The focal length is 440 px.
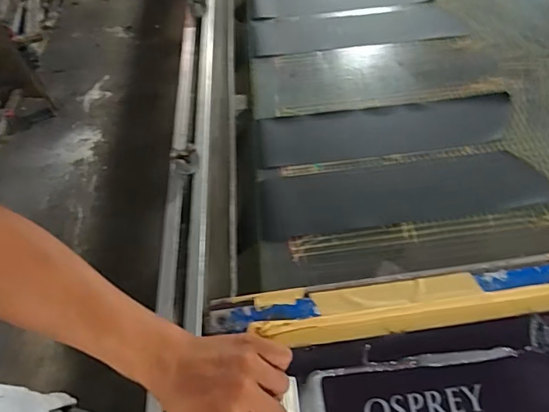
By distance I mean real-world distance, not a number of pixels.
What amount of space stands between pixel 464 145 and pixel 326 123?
0.224 metres

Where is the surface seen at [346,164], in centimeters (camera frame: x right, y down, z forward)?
(11.2, -6.4, 66.7)

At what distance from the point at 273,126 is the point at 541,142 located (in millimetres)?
427

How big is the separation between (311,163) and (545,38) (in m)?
0.547

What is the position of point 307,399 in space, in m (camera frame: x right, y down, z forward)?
(0.038, 0.207, 0.487)

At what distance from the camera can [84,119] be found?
2002 mm

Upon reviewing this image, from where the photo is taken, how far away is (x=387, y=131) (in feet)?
2.254

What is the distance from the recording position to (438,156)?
2.147 ft

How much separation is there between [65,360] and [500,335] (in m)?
0.641

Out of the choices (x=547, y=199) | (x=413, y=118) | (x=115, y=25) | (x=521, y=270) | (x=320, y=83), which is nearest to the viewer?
(x=521, y=270)

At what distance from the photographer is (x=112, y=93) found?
2.018 metres

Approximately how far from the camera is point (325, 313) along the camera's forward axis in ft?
1.697

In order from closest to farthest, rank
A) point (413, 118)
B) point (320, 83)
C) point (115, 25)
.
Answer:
point (413, 118), point (320, 83), point (115, 25)

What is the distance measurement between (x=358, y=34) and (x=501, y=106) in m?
0.310

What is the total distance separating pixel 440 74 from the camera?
748 millimetres

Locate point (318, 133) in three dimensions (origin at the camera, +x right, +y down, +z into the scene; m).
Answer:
(0.073, -0.119, 0.700)

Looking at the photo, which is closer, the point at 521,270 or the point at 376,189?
the point at 521,270

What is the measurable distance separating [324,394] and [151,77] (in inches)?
72.17

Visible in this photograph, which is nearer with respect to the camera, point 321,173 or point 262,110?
point 321,173

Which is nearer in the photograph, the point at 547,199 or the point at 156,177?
the point at 547,199

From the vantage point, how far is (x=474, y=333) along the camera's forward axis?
502mm

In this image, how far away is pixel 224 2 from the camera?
0.885 meters
